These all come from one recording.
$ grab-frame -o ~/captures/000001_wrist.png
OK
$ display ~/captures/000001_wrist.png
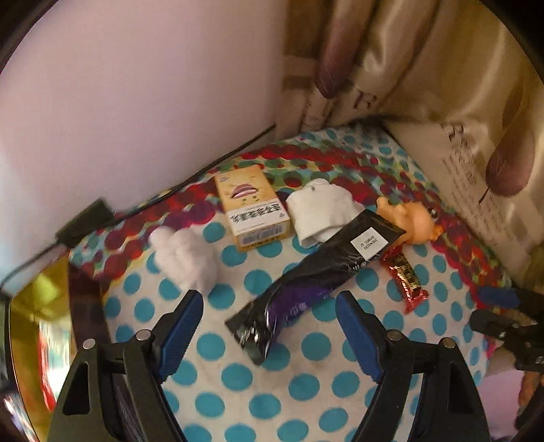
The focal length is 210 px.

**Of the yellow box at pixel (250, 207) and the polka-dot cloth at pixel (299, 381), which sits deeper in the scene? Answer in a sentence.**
The yellow box is the farther one.

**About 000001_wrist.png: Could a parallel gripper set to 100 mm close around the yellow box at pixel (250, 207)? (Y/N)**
Y

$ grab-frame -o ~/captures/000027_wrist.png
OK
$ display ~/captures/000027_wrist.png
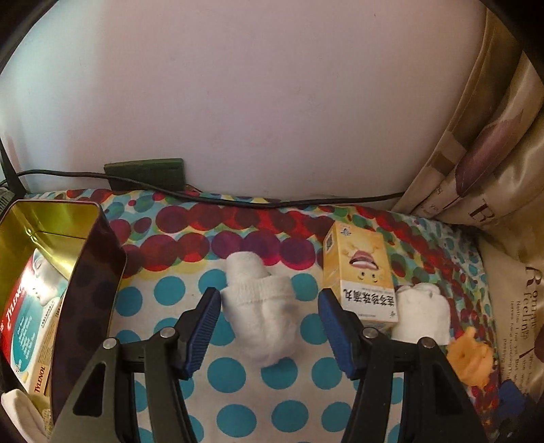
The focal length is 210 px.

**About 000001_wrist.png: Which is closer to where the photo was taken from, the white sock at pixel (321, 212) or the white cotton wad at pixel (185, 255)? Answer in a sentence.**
The white cotton wad is in front.

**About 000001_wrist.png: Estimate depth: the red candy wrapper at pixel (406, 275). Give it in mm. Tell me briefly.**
157 mm.

